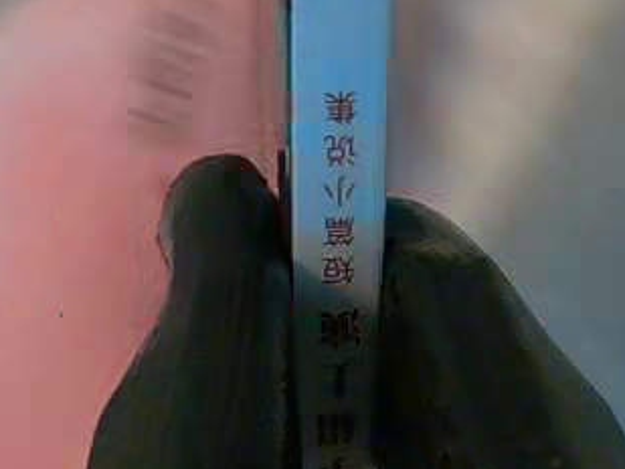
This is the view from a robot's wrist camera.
Give me the range from the camera to the spot at pixel (290,100). (in centimetres) Return JSON.

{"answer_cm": 7.5}

Check if the spot at pixel (591,407) is closer to camera than the spot at pixel (75,130). Return JSON.

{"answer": true}

Can you tell if the spot at pixel (110,35) is closer to the camera than the spot at pixel (225,269)? Return JSON.

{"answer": false}

What is the distance between the camera and the spot at pixel (278,370)? (in centimetres) Return JSON.

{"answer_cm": 6.7}

